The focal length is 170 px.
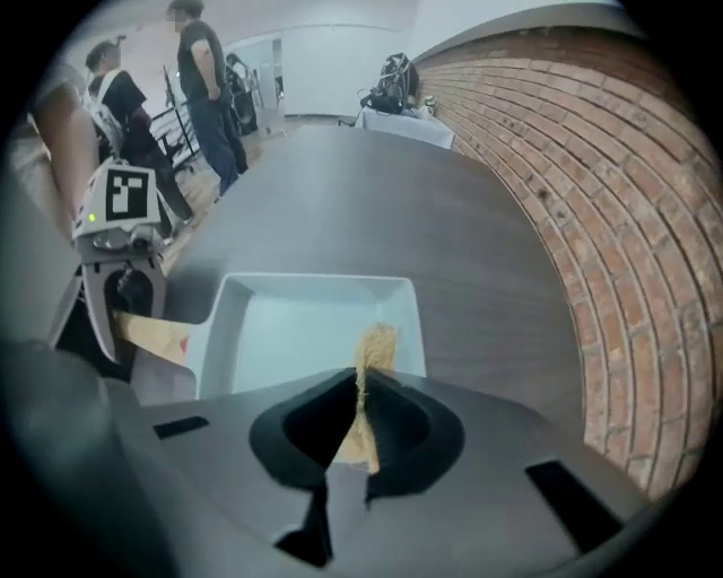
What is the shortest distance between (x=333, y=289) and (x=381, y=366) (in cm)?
9.4

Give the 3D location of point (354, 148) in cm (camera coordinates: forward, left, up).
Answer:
(40.3, 1.6, 37.7)

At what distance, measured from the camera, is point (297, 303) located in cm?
18.6

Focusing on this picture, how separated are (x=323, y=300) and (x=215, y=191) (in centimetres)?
211.3

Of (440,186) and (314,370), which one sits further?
(440,186)

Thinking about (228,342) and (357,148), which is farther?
(357,148)

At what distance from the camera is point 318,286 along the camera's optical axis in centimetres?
17.4

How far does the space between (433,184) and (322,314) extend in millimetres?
384

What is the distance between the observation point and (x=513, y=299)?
9.00 inches

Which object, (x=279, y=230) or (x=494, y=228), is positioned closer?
(x=279, y=230)

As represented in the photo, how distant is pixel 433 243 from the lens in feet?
0.846

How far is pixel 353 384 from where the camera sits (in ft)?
0.325

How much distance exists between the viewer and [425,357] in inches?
6.94

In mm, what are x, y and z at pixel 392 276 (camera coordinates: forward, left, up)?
(221, -43, 10)

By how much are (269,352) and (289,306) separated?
0.180 feet

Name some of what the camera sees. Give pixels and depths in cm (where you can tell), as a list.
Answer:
- curved brick wall [588, 202]
- thin tan scrubber [374, 349]: 12.1 cm

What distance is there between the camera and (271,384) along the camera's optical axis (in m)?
0.144

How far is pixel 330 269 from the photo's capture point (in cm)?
21.5
